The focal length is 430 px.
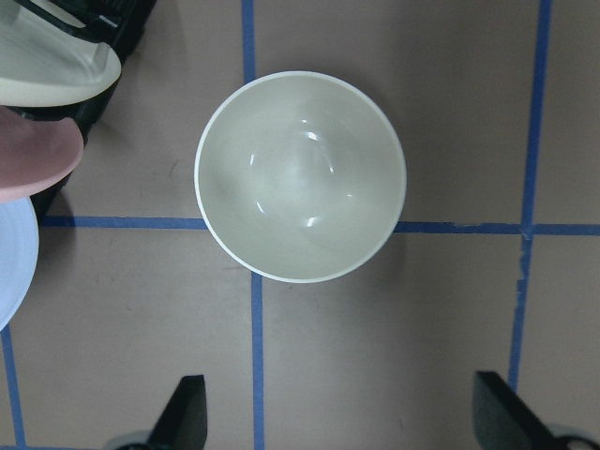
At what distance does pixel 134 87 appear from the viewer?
12.60 inches

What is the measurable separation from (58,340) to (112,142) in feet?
0.565

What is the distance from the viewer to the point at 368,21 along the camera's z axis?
30.7cm

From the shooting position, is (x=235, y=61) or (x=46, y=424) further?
(x=46, y=424)

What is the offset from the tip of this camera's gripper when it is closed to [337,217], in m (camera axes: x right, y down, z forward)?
(0.015, -0.065, 0.173)

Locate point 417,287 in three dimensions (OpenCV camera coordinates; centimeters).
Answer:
(9.1, 4.8, 34.4)

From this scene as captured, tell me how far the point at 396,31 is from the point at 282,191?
140 millimetres

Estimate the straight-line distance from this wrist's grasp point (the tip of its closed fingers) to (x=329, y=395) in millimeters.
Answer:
219

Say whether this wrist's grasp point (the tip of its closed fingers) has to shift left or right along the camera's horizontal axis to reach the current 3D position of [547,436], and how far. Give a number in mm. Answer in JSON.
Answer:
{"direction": "right", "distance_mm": 49}

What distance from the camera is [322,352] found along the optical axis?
35.5 centimetres

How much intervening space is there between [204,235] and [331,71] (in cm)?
15.6

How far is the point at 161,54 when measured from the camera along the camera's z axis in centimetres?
31.5

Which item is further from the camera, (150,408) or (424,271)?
(150,408)

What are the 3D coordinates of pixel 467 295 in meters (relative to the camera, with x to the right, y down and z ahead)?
(0.130, 0.055, 0.344)

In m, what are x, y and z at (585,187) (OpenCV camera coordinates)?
(0.213, -0.030, 0.327)

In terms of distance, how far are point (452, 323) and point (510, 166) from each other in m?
0.130

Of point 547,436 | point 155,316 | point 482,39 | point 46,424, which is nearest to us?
point 547,436

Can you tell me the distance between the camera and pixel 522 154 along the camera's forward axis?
1.060ft

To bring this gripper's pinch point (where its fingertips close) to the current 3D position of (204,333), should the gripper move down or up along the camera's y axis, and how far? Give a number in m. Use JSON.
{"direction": "down", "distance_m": 0.029}

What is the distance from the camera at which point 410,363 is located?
0.356 m

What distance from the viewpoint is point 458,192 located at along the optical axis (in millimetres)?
329

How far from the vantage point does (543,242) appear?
336 millimetres

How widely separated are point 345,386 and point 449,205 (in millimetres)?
170

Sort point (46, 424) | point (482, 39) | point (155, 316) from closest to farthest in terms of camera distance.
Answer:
point (482, 39)
point (155, 316)
point (46, 424)

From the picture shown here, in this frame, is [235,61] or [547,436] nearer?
[547,436]

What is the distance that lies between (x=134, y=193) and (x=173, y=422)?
252 mm

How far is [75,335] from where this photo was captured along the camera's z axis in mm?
359
